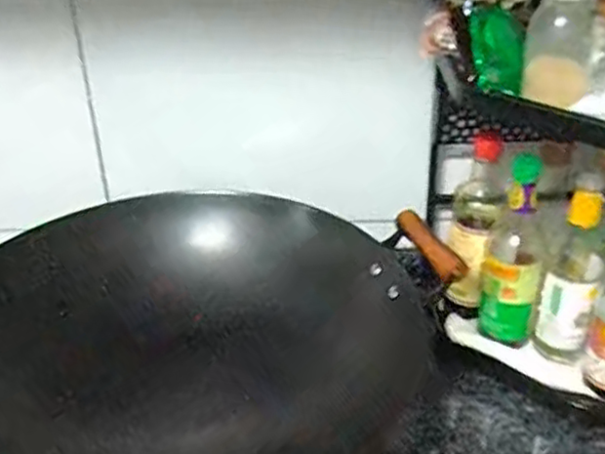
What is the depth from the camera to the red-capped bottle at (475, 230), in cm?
84.0
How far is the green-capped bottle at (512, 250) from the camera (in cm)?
79.0
